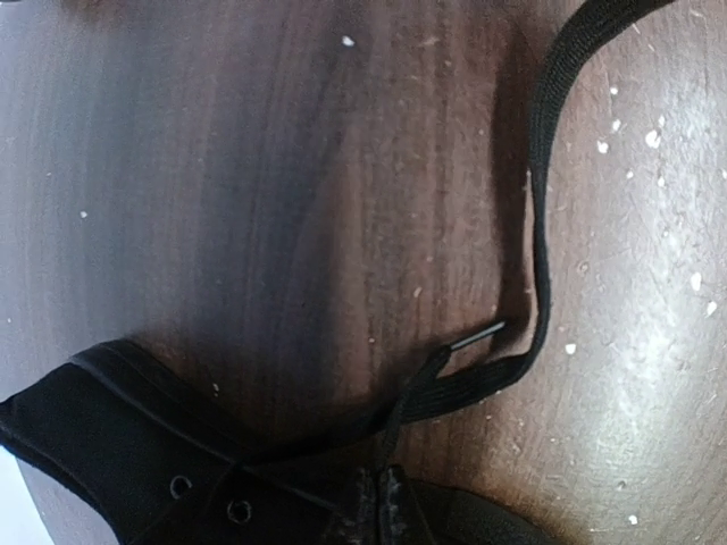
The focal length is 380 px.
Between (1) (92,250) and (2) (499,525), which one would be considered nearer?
(2) (499,525)

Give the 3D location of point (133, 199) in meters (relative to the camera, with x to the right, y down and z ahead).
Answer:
(-0.101, -0.036, 0.137)

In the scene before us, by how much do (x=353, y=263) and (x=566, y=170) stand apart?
0.064m

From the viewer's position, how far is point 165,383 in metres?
0.134

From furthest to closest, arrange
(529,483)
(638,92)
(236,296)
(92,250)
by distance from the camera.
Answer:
1. (92,250)
2. (236,296)
3. (529,483)
4. (638,92)

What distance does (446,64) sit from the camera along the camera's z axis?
92mm

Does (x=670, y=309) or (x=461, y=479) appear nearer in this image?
(x=670, y=309)

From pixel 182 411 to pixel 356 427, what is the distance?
0.212 ft

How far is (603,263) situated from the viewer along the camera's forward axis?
88 millimetres

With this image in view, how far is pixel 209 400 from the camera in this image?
0.457ft

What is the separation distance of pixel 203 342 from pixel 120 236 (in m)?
0.064

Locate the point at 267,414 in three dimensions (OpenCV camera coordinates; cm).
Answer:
(-3.9, 4.8, 13.1)

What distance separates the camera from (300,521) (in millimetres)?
92

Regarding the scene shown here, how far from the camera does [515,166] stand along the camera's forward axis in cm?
9.1

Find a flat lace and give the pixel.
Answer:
(543,227)

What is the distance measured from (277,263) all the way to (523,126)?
83mm

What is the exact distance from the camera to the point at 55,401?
107 mm

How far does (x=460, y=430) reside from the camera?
109 mm
